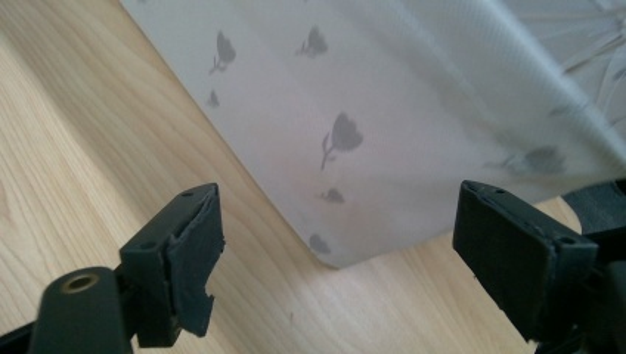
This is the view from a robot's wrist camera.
Question: In terms of distance from the camera, does pixel 337,59 exceed pixel 108,220? (yes/no)
Answer: No.

Question: In terms of distance from the camera, does the box seen at 355,111 exceed pixel 64,242? (yes/no)
Answer: No.

Question: In terms of distance from the camera, does pixel 124,75 exceed pixel 18,111? (yes/no)
Answer: Yes.

